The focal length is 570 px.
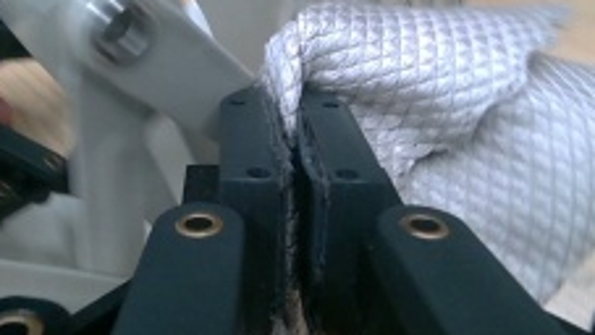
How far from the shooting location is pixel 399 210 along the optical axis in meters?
0.077

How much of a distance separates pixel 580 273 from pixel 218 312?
0.178 m

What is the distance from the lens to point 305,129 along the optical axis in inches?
3.83

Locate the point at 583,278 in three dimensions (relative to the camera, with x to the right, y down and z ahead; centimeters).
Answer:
(9.3, 3.6, 20.3)

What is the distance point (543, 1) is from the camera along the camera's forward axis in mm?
275

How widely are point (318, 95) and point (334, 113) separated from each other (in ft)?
0.039

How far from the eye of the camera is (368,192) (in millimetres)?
80

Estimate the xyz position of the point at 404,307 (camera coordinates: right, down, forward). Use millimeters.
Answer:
(12, 15, 66)

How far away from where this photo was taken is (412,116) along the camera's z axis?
0.386 feet

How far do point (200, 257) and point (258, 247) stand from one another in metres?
0.016

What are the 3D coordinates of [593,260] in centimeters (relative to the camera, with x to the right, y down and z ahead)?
(9.8, 3.0, 20.6)

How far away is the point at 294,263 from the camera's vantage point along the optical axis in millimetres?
94

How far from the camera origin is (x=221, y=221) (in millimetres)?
74

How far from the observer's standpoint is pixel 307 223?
0.088 meters

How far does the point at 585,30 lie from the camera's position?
0.264 meters

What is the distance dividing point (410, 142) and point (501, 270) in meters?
0.058
